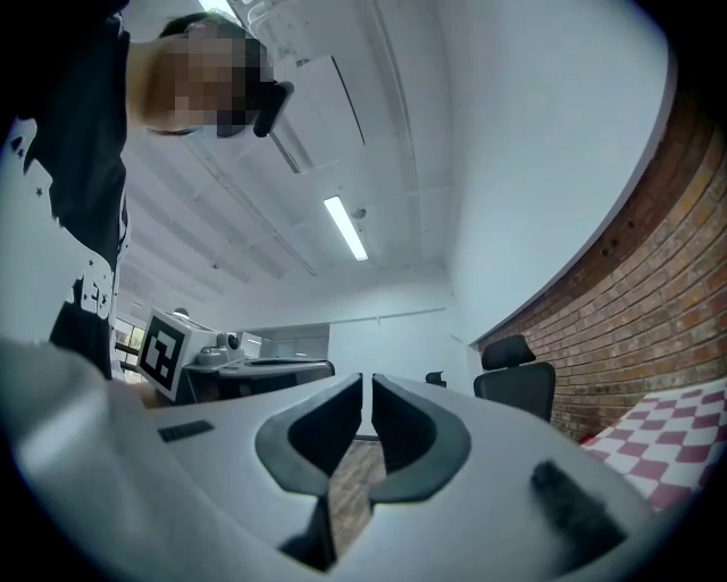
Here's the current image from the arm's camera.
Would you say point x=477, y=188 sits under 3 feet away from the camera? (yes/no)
no
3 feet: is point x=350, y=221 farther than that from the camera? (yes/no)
yes
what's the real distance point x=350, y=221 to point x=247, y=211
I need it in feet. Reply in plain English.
5.8 feet or so.
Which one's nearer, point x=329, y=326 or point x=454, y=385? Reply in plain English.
Closer: point x=454, y=385
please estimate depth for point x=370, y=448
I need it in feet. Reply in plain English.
6.6 feet, roughly.
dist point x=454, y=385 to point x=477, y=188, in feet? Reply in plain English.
Around 8.9 feet.
